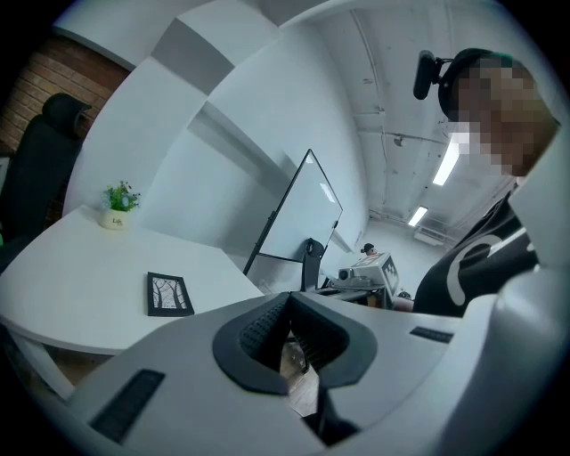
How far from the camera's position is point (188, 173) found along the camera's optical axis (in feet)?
2.24

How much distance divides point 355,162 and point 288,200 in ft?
6.35

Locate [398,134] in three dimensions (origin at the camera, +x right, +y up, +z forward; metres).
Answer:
(1.658, 1.376, 1.400)

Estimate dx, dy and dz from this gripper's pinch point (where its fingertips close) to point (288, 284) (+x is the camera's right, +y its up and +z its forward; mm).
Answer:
(19, -834, 1891)

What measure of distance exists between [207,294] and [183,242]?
1.319 ft

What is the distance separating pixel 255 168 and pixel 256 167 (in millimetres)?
12

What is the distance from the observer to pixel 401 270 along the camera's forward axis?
11.637 ft

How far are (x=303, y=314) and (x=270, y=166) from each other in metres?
1.12

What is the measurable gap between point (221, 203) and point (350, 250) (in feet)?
12.81

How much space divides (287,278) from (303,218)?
1103mm

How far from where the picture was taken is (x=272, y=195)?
48.37 inches

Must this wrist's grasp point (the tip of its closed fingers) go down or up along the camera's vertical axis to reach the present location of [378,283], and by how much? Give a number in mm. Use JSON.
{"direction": "down", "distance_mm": 31}

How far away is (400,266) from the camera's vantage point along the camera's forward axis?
3.60 metres

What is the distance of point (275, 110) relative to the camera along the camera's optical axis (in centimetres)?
79.0

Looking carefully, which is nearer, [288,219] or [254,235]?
[288,219]

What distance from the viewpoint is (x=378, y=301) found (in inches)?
6.36

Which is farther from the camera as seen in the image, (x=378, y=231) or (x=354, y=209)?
(x=378, y=231)

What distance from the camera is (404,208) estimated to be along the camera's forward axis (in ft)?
10.42

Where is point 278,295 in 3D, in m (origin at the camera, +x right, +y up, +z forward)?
(-0.006, -0.054, 0.100)

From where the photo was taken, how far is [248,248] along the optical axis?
1.23m

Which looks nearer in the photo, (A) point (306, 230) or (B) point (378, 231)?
(A) point (306, 230)

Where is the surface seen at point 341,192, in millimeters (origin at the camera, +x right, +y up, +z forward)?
(879, 558, 2017)

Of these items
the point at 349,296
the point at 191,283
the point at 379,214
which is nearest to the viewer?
the point at 349,296

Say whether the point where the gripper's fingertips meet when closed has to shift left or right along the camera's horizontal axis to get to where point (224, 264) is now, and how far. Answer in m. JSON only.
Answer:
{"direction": "left", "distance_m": 0.328}

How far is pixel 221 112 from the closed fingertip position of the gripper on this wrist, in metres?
0.91

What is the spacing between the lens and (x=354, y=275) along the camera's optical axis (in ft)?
0.70

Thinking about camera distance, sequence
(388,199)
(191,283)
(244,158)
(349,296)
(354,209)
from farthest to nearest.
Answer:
(388,199)
(354,209)
(244,158)
(191,283)
(349,296)
